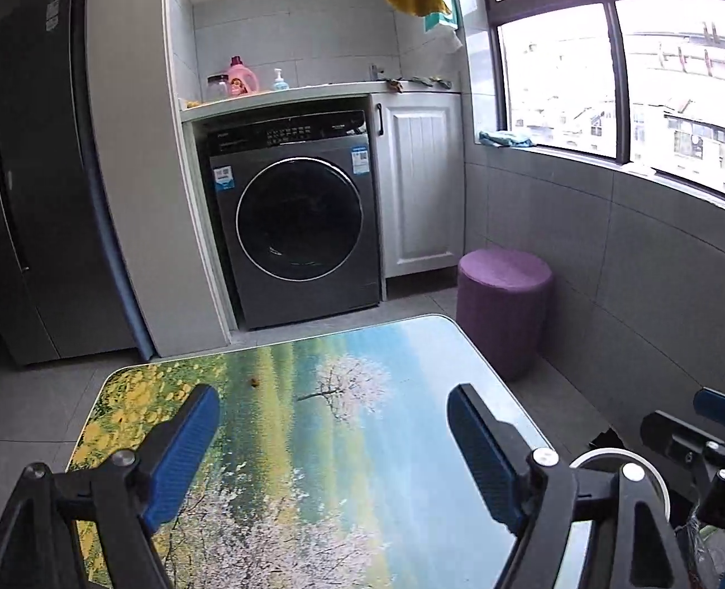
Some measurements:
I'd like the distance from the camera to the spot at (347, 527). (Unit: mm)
Approximately 256 millimetres.
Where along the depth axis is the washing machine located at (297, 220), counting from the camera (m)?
Approximately 1.239 metres.
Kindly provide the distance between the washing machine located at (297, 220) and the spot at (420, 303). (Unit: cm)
Approximately 65.2 centimetres.
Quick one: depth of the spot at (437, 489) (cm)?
Approximately 28.5 centimetres.
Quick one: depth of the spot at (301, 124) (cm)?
Approximately 110.6 centimetres.
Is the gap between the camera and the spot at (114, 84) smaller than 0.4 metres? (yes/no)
No.
